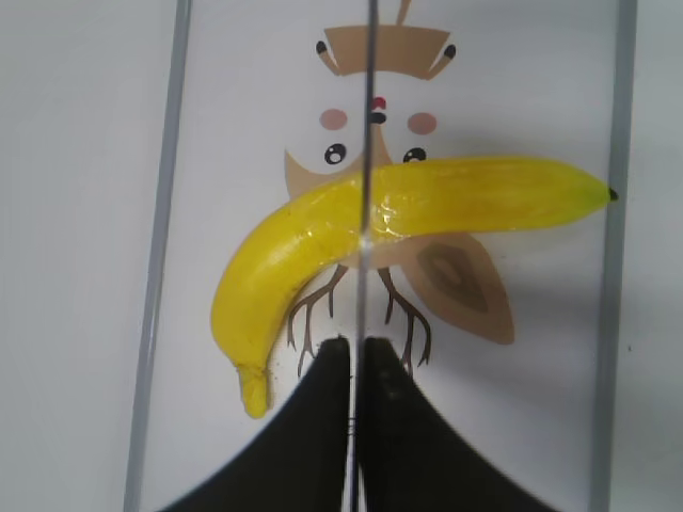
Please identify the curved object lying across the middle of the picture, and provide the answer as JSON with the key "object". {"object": "banana"}
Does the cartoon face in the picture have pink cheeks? Yes, the cartoon face has pink cheeks.
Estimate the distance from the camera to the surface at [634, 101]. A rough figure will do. It's roughly 24cm from the lens.
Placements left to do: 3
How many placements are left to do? There are 3 placements left to do.
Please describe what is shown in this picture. A yellow banana lies on a white surface with grey edges and a printed cartoon animal, while a thin vertical bar and dark gripper fingers appear in front of it.
